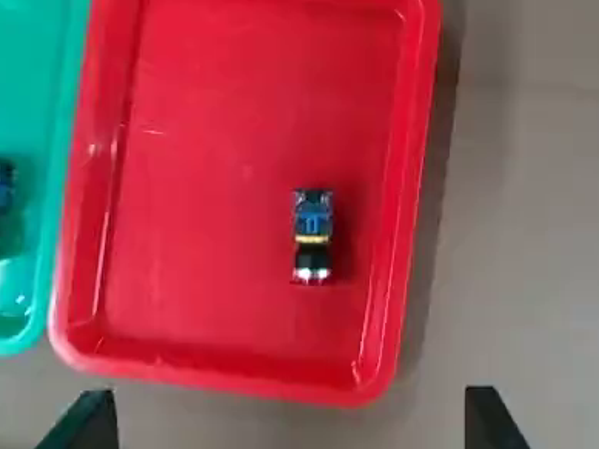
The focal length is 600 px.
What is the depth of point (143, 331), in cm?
47.3
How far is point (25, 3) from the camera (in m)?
0.478
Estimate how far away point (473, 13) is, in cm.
47.7
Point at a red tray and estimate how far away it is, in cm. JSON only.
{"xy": [253, 77], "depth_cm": 47.6}
